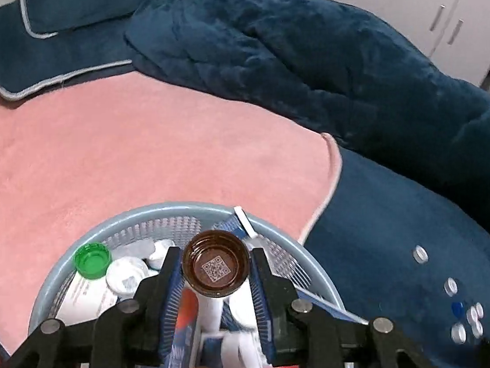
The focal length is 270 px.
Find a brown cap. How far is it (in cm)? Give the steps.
Position in the image: (216, 258)
Edges: (216, 230), (216, 297)
Span in pixels = 297 − 230 = 67 px
True span ≈ 3.3 cm
Depth = focal length × true span / span in pixels = 270 × 3.3 / 67 = 13.3 cm
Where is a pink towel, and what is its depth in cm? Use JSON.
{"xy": [55, 163], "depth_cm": 32.4}
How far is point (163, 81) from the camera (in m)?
0.54
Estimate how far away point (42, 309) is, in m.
0.15
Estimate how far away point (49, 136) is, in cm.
34.8
